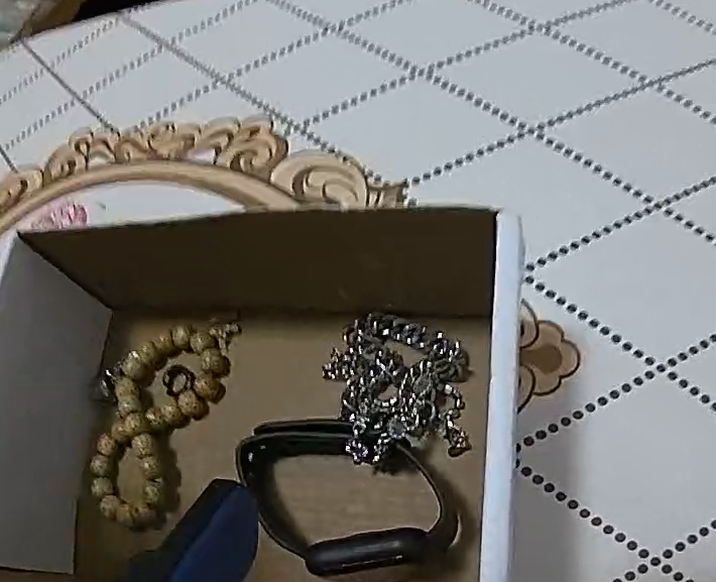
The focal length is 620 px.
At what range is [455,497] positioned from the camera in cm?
19.7

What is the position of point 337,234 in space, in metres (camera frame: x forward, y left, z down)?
(0.182, 0.006, -0.016)

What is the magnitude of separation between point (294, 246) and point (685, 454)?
146mm

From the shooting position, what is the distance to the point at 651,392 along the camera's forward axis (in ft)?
0.639

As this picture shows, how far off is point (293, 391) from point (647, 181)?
16.2 centimetres

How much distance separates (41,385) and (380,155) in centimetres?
16.9

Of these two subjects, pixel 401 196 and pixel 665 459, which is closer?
pixel 665 459

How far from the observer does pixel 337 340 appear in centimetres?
23.1

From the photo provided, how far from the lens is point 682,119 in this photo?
237mm

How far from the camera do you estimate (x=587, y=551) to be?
0.590ft

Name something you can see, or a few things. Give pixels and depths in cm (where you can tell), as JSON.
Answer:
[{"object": "beige bead bracelet", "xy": [155, 420]}, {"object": "black watch", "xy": [355, 512], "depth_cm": 20.3}, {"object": "cardboard box", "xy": [501, 430], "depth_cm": 13.4}, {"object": "patterned table", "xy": [619, 107], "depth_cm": 24.7}, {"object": "silver chain", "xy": [399, 385]}]

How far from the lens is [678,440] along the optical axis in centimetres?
18.6

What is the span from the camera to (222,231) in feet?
0.621

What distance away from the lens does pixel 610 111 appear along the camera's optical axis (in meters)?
0.247

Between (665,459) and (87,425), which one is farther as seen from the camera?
(87,425)

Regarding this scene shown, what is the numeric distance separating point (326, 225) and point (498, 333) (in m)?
0.062

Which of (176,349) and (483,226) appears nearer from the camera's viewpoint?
(483,226)

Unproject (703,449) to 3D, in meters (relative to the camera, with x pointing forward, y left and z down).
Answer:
(0.182, -0.115, 0.054)
